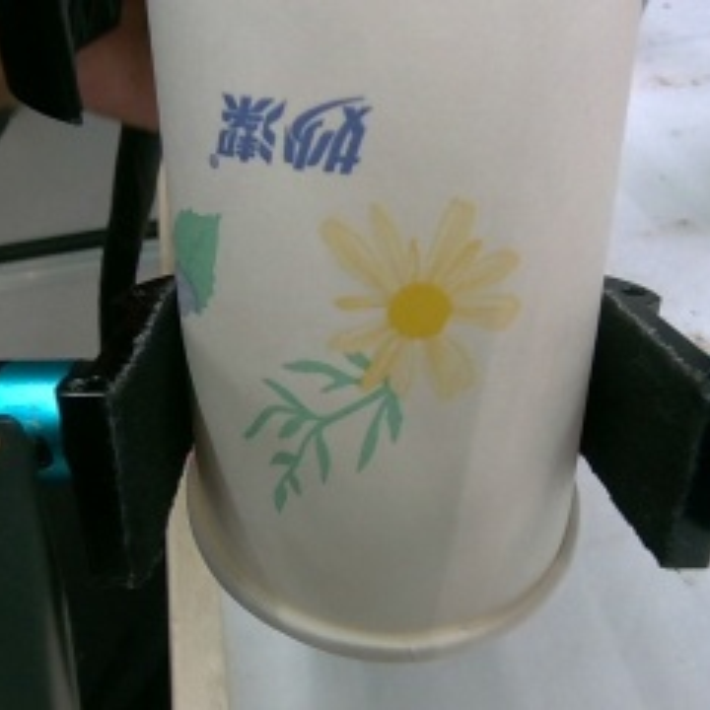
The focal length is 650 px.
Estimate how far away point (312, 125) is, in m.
0.068
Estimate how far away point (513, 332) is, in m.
0.078
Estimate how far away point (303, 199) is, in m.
0.071
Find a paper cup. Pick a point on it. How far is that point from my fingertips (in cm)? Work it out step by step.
Where the fingertips would meet: at (378, 391), depth ≈ 11.2 cm
Paper cup: at (397, 223), depth ≈ 7.1 cm
Forward = object depth - fingertip depth = 7.1 - 11.2 = -4.1 cm
Right of the fingertips ≈ -0.1 cm
Down from the fingertips ≈ -2.1 cm
Total distance = √(forward² + right² + down²) = √((-4.1)² + (-0.1)² + (-2.1)²) = 4.6 cm
